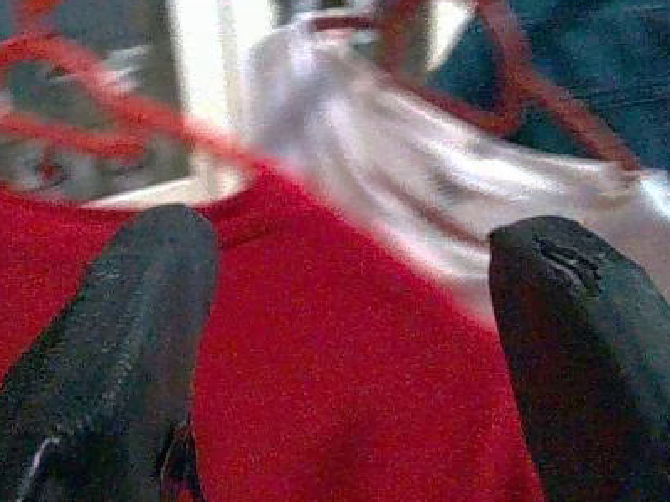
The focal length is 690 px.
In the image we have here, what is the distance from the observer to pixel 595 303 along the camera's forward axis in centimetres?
7.5

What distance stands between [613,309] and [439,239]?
26.1 cm

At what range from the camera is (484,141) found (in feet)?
1.03

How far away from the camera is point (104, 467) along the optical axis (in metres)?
0.06

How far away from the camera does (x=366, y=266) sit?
0.20 meters

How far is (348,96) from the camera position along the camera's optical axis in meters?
0.33

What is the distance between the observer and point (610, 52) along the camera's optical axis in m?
0.38

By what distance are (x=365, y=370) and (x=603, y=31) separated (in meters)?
0.27

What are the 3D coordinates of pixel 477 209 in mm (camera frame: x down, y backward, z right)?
(-20, -325, 67)

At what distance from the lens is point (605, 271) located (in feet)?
0.26

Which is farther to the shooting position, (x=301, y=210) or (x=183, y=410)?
(x=301, y=210)

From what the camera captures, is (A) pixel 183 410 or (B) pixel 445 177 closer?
(A) pixel 183 410

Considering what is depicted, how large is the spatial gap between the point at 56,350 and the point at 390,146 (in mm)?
275

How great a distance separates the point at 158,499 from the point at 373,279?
131 mm

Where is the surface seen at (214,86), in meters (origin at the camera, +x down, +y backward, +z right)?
(-0.199, -0.810, -0.146)

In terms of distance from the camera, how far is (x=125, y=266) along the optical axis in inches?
3.07

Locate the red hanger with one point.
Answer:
(31, 69)

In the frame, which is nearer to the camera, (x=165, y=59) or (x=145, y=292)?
(x=145, y=292)
